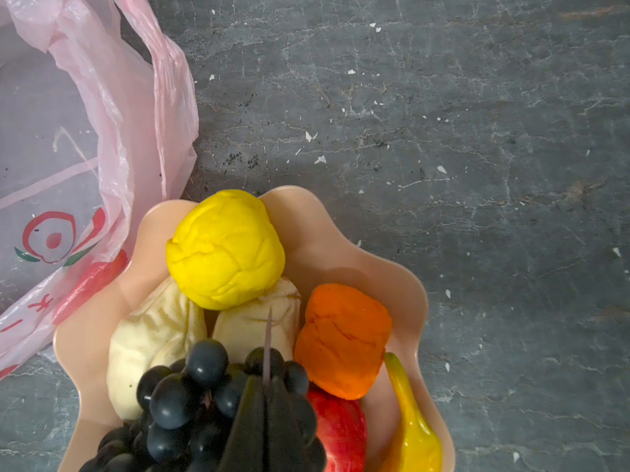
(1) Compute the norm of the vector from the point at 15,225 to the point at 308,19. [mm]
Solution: 341 mm
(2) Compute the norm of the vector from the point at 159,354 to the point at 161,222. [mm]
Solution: 80 mm
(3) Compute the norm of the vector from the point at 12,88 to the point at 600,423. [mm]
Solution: 600 mm
